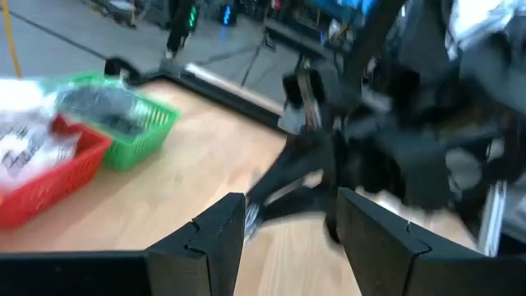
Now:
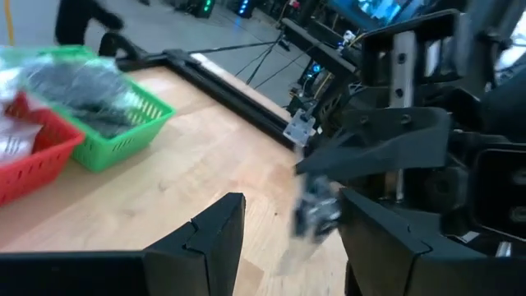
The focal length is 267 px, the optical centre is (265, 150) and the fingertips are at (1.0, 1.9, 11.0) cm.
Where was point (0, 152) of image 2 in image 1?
[53, 159]
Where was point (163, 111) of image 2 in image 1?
[170, 116]
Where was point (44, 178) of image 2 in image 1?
[86, 177]
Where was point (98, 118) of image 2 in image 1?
[118, 127]
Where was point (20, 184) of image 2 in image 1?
[70, 183]
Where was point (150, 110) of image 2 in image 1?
[159, 116]
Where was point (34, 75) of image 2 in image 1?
[65, 97]
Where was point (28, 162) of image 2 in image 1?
[73, 165]
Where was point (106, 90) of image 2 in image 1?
[121, 103]
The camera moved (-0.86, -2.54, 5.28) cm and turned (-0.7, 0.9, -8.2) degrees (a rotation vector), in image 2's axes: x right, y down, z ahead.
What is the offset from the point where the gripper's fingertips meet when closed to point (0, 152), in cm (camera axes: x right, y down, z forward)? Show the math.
Same point in image 1: (53, 159)
Lens distortion: small
With the camera's turn undone = (53, 159) rotated by (0.7, -0.9, 8.2) degrees = (47, 125)
Disparity in x = 47 - 0 = 47 px
Pixels from centre = 47 - 265 = -218 px
Depth = (focal length * move right - pixels from centre * move ahead) / disparity = (267 * (-0.86) - (-218) * 5.28) / 47 = (-229.62 - (-1151.04)) / 47 = 921.42 / 47 = 19.6 cm
Right of the camera ~ -19.7 cm
Down from the camera ~ 0.1 cm
From the fingertips = (right, down, depth) - fingertips = (-19.7, 0.1, 19.6) - (1.0, 1.9, 11.0) = (-20.7, -1.8, 8.6) cm
Would the fingertips close on that exact spot? no
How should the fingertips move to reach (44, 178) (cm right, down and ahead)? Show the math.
Same point in image 1: (86, 177)
Lens distortion: small
With the camera's turn undone = (86, 177) rotated by (0.7, -0.9, 8.2) degrees = (78, 148)
Disparity in x = 78 - 44 = 34 px
Pixels from centre = 78 - 265 = -187 px
Depth = (focal length * move right - pixels from centre * move ahead) / disparity = (267 * (-0.86) - (-187) * 5.28) / 34 = (-229.62 - (-987.36)) / 34 = 757.74 / 34 = 22.3 cm
Right of the camera ~ -18.7 cm
Down from the camera ~ 2.3 cm
From the fingertips = (right, down, depth) - fingertips = (-18.7, 2.3, 22.3) - (1.0, 1.9, 11.0) = (-19.7, 0.4, 11.3) cm
Would the fingertips close on that exact spot? no
